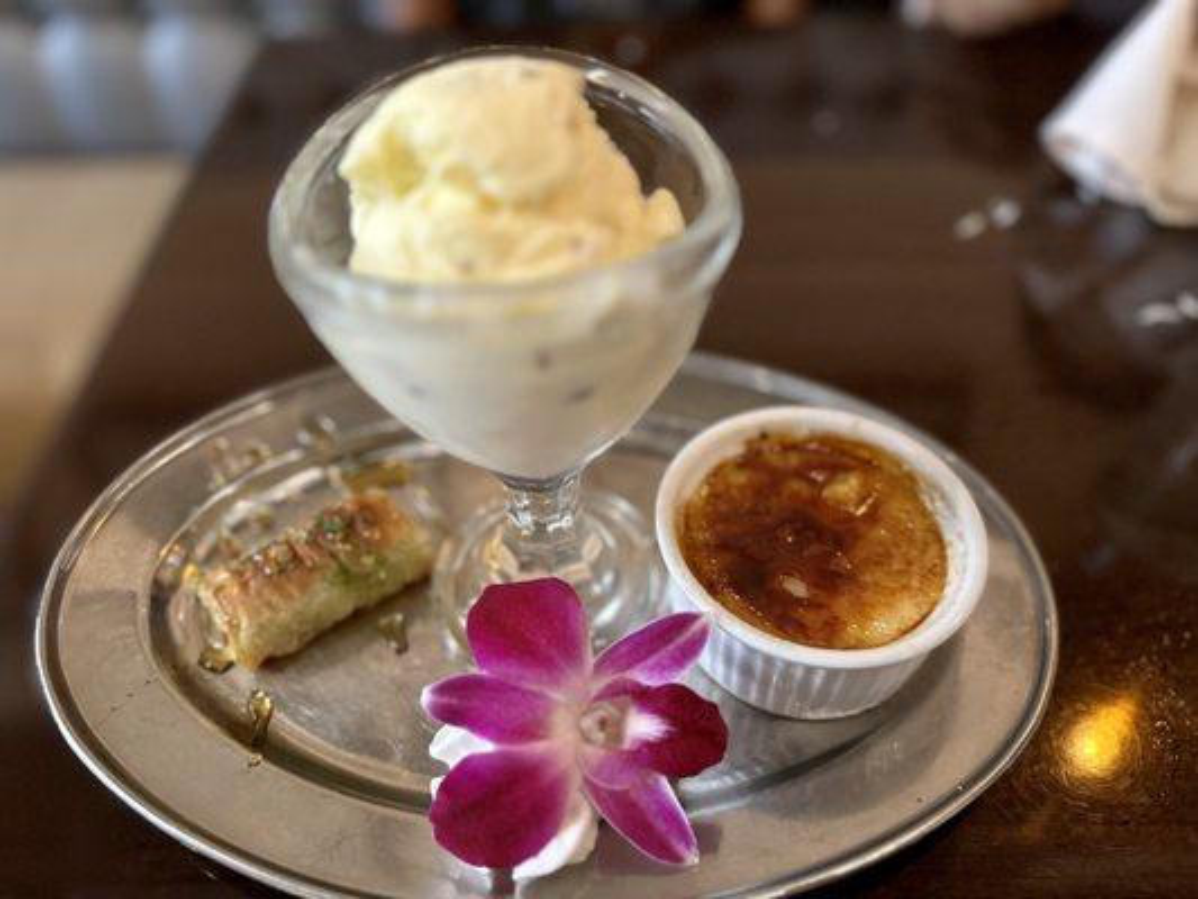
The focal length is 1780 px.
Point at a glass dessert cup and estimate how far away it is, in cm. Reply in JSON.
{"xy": [522, 349], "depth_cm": 33.5}
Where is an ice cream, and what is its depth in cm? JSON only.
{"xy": [500, 250], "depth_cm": 34.3}
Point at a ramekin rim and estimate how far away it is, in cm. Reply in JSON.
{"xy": [868, 434], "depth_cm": 41.7}
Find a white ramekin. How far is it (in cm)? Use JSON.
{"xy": [796, 661], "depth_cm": 36.7}
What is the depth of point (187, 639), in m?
0.403
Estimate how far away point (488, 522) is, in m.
0.440
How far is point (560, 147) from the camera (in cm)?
34.6
